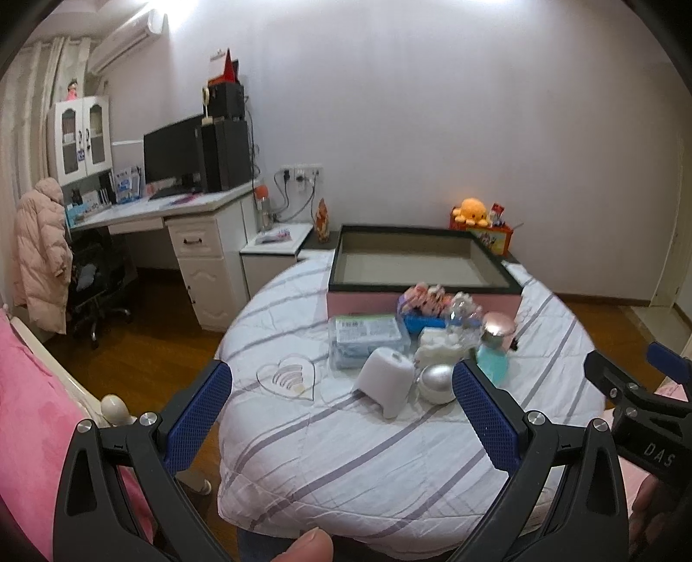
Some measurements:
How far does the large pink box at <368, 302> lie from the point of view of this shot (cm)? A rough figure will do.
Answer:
about 35 centimetres
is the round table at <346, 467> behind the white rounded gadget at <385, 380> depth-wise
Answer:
no
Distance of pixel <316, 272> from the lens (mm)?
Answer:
about 478 millimetres
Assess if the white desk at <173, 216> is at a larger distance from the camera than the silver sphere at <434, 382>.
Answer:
yes
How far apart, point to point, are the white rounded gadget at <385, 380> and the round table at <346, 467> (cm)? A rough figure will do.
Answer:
about 9 centimetres
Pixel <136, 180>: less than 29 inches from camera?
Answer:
no
